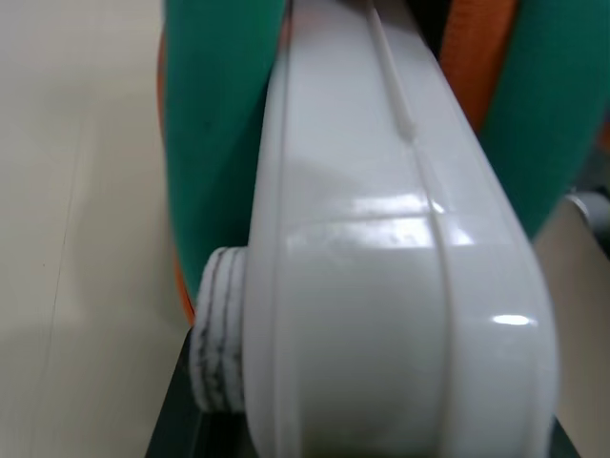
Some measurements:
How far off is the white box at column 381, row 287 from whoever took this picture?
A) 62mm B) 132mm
A)
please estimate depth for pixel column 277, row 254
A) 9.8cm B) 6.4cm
B)
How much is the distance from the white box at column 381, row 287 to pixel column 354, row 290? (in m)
0.005m
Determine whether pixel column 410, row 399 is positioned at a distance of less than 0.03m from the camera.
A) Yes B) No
B)
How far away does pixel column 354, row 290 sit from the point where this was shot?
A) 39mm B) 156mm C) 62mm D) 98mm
C)
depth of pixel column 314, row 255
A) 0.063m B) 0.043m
A)
